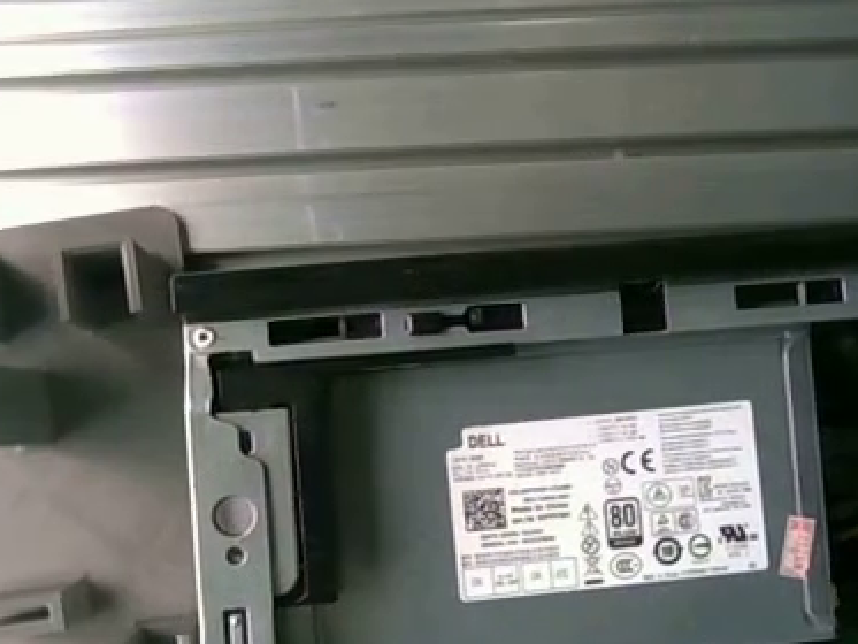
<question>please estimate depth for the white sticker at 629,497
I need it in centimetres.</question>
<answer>That's 22.4 centimetres.</answer>
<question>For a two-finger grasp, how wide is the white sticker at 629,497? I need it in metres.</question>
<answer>0.042 metres or so.</answer>
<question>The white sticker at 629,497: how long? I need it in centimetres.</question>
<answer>7.7 centimetres end to end.</answer>
